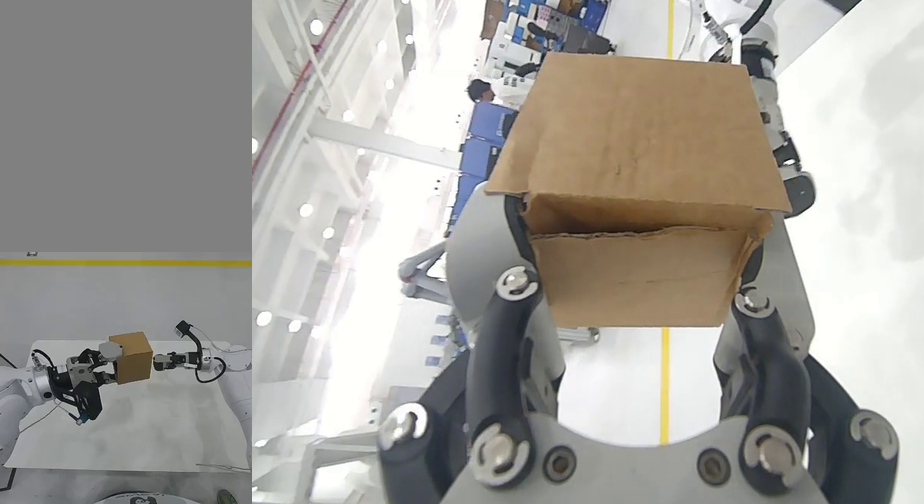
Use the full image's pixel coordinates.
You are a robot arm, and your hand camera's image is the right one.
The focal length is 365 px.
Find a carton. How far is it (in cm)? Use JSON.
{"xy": [643, 148], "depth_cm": 11.0}
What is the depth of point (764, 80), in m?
0.321
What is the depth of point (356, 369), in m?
5.704
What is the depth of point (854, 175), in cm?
52.4
